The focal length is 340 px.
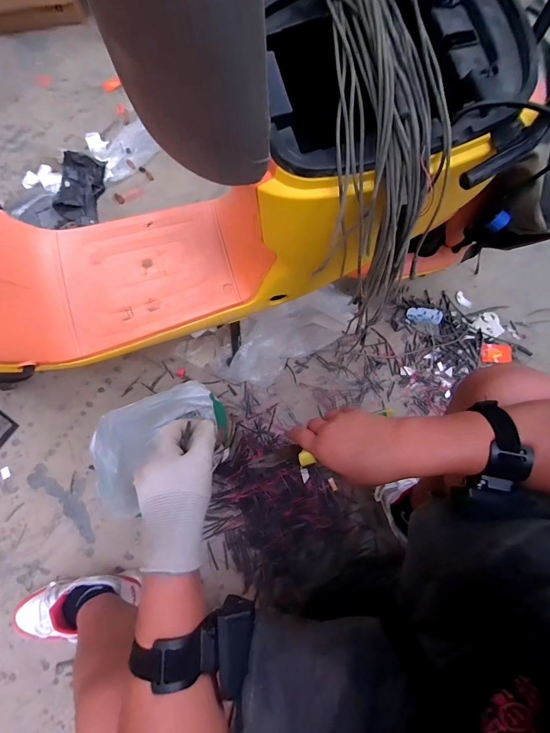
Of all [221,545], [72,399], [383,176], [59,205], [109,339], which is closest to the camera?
[383,176]

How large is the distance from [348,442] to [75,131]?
1.465 m

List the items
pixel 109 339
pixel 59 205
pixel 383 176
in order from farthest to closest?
pixel 59 205 > pixel 109 339 > pixel 383 176

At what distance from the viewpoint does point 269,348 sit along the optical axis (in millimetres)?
894

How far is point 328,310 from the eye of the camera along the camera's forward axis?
914 mm

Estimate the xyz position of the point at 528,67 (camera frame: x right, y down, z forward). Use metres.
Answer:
(0.270, -0.318, 0.361)

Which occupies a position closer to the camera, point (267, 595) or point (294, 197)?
point (294, 197)

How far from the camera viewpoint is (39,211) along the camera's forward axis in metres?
1.006

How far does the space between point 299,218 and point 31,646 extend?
3.271 ft

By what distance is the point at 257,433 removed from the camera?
852 mm

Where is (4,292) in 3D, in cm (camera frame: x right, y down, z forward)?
(-45.3, -12.5, 57.0)

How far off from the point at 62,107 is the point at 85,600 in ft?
5.144

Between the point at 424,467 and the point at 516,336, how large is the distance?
0.776 metres

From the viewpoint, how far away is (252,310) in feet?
2.343

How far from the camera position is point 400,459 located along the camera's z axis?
35.0 cm

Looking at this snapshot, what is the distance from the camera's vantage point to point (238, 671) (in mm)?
297

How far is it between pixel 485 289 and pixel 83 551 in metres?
1.229

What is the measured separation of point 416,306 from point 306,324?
0.328 m

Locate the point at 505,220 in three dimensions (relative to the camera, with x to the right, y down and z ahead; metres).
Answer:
(0.352, -0.223, 0.520)

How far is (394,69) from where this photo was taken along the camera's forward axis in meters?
0.341

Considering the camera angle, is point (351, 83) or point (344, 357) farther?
point (344, 357)

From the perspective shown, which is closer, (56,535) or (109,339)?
(109,339)

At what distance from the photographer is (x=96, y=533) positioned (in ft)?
2.565
